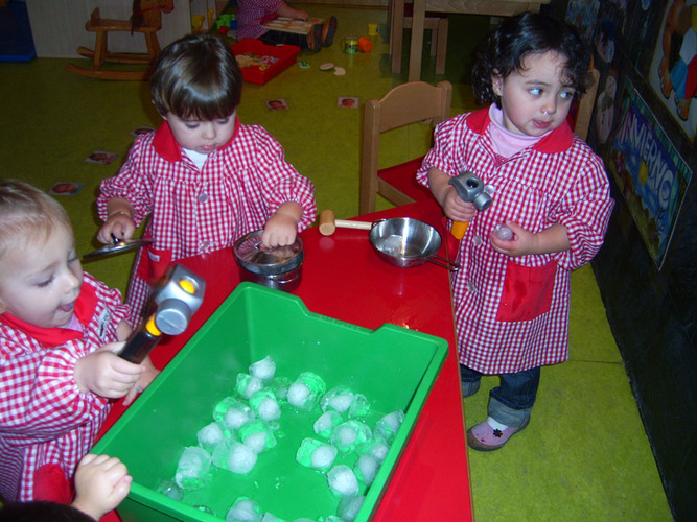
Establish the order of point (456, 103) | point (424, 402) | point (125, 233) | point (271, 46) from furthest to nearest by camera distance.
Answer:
point (271, 46)
point (456, 103)
point (125, 233)
point (424, 402)

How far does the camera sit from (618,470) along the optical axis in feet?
5.32

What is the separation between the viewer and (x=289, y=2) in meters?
5.03

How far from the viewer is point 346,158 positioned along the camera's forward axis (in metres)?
3.02

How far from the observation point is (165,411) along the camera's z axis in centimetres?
84

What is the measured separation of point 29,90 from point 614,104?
3368 millimetres

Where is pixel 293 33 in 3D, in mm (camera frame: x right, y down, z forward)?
(-406, -1665, 4129)

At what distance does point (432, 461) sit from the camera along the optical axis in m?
0.82

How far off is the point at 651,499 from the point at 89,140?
119 inches

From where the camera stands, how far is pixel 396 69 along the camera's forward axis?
154 inches

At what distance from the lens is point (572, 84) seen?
112 cm

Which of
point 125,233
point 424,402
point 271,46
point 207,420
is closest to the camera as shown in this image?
point 424,402

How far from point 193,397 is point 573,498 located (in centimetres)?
117

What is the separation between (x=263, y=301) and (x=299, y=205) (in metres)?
0.39

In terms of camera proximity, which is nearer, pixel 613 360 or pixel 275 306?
pixel 275 306

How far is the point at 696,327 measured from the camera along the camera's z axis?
1440 mm

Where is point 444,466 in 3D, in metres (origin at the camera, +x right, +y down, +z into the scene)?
(0.14, 0.30, 0.82)

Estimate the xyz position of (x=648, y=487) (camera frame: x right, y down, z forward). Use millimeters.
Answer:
(842, 635, 1583)

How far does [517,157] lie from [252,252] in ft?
1.98

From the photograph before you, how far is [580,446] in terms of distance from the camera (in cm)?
169

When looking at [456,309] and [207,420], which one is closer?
[207,420]

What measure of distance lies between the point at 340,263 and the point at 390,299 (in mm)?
146

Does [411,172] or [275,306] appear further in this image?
[411,172]
